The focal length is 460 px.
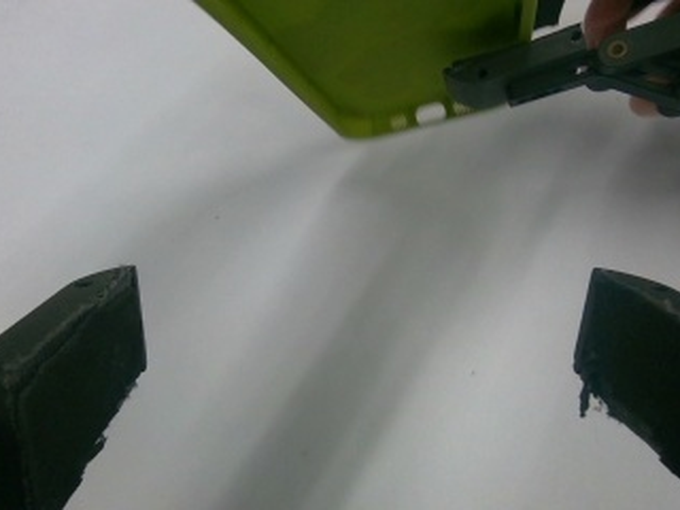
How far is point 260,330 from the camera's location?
0.599 feet

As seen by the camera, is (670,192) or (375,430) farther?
(670,192)

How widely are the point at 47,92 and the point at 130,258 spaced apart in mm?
108

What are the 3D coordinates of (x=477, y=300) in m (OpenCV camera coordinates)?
(0.058, 0.020, 0.200)

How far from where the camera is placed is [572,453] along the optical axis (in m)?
0.177

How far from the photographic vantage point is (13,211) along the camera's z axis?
0.192m

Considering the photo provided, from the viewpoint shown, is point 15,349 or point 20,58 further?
point 20,58

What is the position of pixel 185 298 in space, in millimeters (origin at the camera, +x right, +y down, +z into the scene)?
(-63, 18, 185)

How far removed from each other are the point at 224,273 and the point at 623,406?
148mm

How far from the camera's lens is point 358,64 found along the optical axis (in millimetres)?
156

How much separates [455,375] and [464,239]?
2.48 inches

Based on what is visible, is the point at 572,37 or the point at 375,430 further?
the point at 375,430

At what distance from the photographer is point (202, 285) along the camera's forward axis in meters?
0.188

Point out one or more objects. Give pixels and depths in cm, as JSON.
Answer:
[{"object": "green case", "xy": [389, 54], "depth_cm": 15.3}]

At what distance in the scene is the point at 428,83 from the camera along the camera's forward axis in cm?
16.9

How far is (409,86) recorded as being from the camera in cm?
16.9

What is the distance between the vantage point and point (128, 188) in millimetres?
204

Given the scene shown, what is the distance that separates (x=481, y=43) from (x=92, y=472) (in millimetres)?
195
